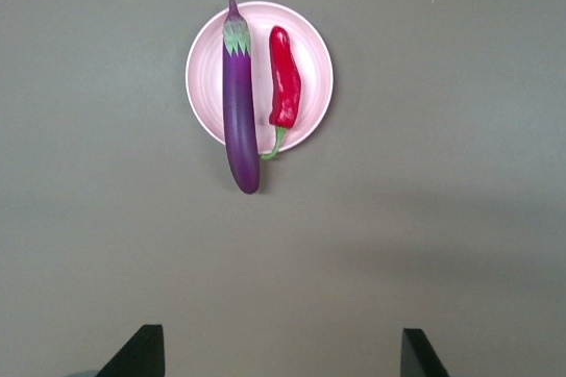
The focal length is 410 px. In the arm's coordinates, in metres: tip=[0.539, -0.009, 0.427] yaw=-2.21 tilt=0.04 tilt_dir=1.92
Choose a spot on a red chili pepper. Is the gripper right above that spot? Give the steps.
Red chili pepper: pixel (283, 65)
Spot straight below the gripper: (308, 206)
Error right in the image ≈ -0.027 m
Error up in the image ≈ 0.194 m
Image right, in the arm's axes = (cos(yaw), sin(yaw)) = (cos(-2.21), sin(-2.21)) = (-0.597, -0.803)
Image up, in the arm's axes = (-sin(yaw), cos(yaw)) = (0.803, -0.597)
Move = error right × image right + error up × image up = -0.027 × (-0.597, -0.803) + 0.194 × (0.803, -0.597) = (0.172, -0.094) m
Goal = tip + move = (0.539, -0.009) + (0.172, -0.094) = (0.711, -0.103) m
Length of the move = √(0.172² + (-0.094)²) = 0.196 m
Lined up (within 0.02 m)? 0.196 ≥ 0.02, so no
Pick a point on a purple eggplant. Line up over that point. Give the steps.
Purple eggplant: pixel (237, 64)
Spot straight below the gripper: (308, 206)
Error right in the image ≈ -0.083 m
Error up in the image ≈ 0.192 m
Image right, in the arm's axes = (cos(yaw), sin(yaw)) = (cos(-2.21), sin(-2.21)) = (-0.597, -0.803)
Image up, in the arm's axes = (-sin(yaw), cos(yaw)) = (0.803, -0.597)
Move = error right × image right + error up × image up = -0.083 × (-0.597, -0.803) + 0.192 × (0.803, -0.597) = (0.204, -0.048) m
Goal = tip + move = (0.539, -0.009) + (0.204, -0.048) = (0.743, -0.057) m
Length of the move = √(0.204² + (-0.048)²) = 0.210 m
Lined up before the move (within 0.02 m)? 0.210 ≥ 0.02, so no
